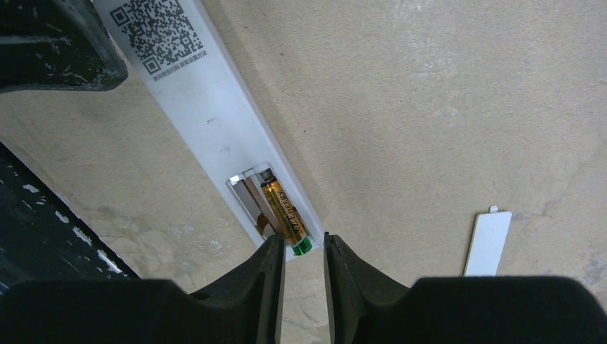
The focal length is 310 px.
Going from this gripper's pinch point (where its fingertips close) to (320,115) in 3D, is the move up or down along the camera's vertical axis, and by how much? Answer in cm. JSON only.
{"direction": "up", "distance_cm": 5.8}

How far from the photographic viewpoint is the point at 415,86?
16.1 centimetres

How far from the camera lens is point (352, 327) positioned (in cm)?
6.9

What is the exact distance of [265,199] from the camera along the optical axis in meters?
0.156

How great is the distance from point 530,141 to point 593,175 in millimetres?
60

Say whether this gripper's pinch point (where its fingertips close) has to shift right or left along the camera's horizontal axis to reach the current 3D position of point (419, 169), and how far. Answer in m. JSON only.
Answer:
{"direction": "right", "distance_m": 0.066}

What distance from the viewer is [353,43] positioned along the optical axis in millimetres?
148

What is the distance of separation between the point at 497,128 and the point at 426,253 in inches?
3.59

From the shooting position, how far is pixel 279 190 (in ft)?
0.503

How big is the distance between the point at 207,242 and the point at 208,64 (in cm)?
10.8

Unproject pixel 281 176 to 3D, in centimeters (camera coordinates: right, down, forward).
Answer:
(-1.3, 0.0, 15.1)

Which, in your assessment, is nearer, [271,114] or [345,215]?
[271,114]

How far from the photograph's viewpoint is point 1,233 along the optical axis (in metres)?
0.168

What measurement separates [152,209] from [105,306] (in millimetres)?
158

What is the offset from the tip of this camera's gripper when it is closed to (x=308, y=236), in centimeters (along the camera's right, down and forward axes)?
(0.2, 0.6, 2.0)

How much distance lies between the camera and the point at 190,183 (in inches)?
6.71

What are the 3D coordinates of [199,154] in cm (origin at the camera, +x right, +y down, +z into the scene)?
(-5.0, -1.0, 14.2)

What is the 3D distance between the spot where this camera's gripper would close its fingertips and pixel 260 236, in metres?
0.029

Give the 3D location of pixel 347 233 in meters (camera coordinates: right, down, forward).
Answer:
(0.024, 0.036, 0.196)

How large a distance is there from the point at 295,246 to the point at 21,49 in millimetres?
127

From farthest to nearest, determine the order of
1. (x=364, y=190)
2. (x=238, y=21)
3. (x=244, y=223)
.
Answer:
(x=364, y=190), (x=244, y=223), (x=238, y=21)

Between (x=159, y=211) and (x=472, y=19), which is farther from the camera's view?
(x=159, y=211)

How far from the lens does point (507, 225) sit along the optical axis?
0.204m

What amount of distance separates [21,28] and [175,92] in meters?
0.059

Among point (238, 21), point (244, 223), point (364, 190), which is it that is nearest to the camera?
point (238, 21)

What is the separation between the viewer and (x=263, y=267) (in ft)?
0.305

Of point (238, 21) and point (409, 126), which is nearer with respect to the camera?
point (238, 21)
